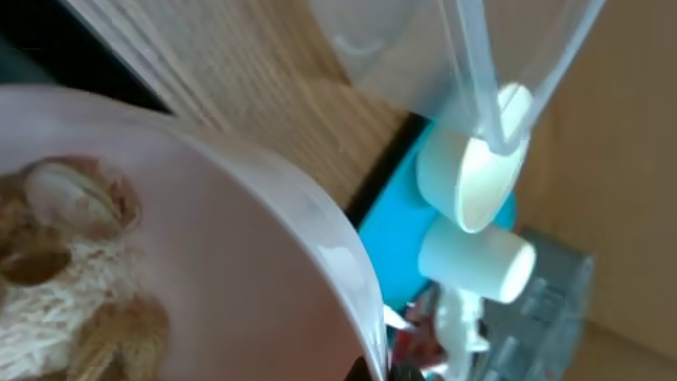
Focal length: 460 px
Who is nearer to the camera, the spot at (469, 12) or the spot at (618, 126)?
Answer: spot at (469, 12)
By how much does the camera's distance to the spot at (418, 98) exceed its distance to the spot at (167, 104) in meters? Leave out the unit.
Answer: 0.035
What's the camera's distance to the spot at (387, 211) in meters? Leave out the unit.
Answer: 0.343
